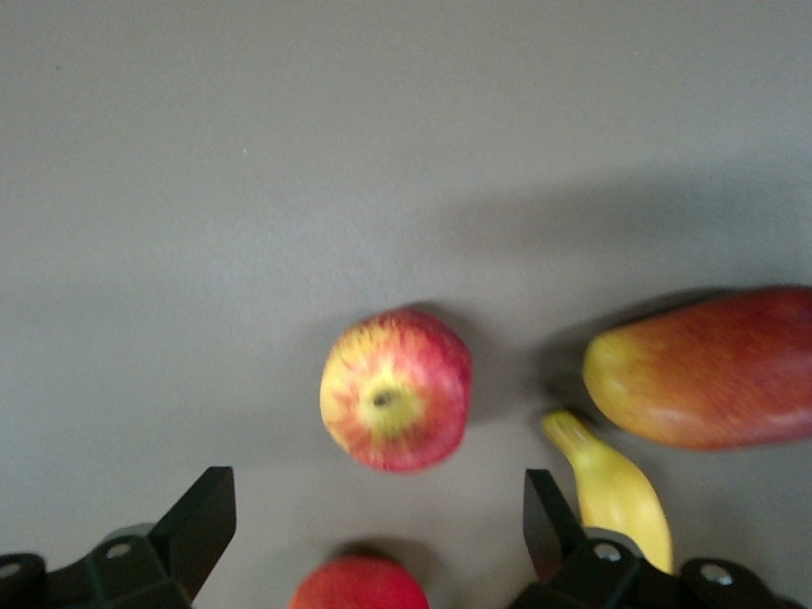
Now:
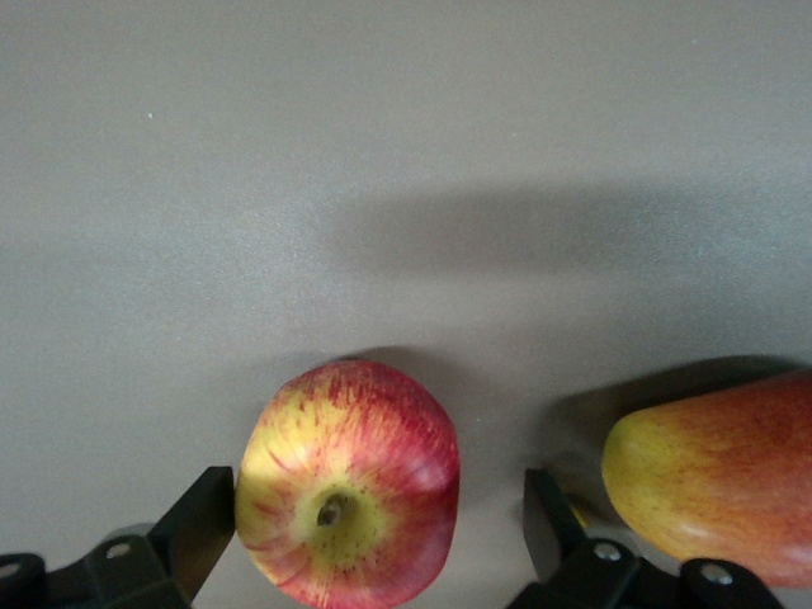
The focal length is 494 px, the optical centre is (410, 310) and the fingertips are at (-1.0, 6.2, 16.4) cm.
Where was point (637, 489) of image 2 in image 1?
[603, 382]
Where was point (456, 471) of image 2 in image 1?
[468, 375]
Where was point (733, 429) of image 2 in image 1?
[671, 334]
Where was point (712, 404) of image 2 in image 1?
[659, 319]
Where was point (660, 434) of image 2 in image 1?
[619, 343]
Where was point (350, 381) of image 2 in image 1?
[393, 316]
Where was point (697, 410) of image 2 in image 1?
[647, 325]
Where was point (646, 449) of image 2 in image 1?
[609, 354]
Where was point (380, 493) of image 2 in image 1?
[414, 385]
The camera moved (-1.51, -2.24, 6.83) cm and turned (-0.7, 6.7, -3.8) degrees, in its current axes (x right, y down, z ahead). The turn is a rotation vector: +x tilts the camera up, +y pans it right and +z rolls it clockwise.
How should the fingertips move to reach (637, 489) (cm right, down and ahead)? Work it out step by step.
Same point in image 1: (603, 382)
Lens distortion: small
Corrected for the turn = (603, 382) rotated by (0.7, -6.7, 3.8) degrees = (534, 384)
Disparity in y = 384 − 489 = -105 px
Pixels from centre = 384 − 310 = 74 px
Depth = (focal length × move down − pixels from centre × move ahead) / disparity = (494 × (-2.24) − 74 × 6.83) / (-105) = (-1106.56 − 505.42) / (-105) = -1611.98 / (-105) = 15.4 cm
Right of the camera = (x − centre x) × depth / focal length = (637 − 410) × 15.4 / 494 = 7.1 cm
Down from the camera = (y − centre y) × depth / focal length = (489 − 310) × 15.4 / 494 = 5.6 cm
Offset = (right, down, depth) − fingertips = (7.1, 5.6, 15.4) − (-1.0, 6.2, 16.4) = (8.1, -0.6, -1.0) cm
Would the fingertips close on that exact spot? no
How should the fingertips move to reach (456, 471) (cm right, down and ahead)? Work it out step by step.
Same point in image 1: (468, 375)
Lens distortion: small
Corrected for the turn = (468, 375) rotated by (0.7, -6.7, 3.8) degrees = (406, 370)
Disparity in y = 370 − 471 = -101 px
Pixels from centre = 370 − 310 = 60 px
Depth = (focal length × move down − pixels from centre × move ahead) / disparity = (494 × (-2.24) − 60 × 6.83) / (-101) = (-1106.56 − 409.8) / (-101) = -1516.36 / (-101) = 15.0 cm
Right of the camera = (x − centre x) × depth / focal length = (456 − 410) × 15.0 / 494 = 1.4 cm
Down from the camera = (y − centre y) × depth / focal length = (471 − 310) × 15.0 / 494 = 4.9 cm
Offset = (right, down, depth) − fingertips = (1.4, 4.9, 15.0) − (-1.0, 6.2, 16.4) = (2.4, -1.3, -1.4) cm
Would the fingertips close on that exact spot? maybe
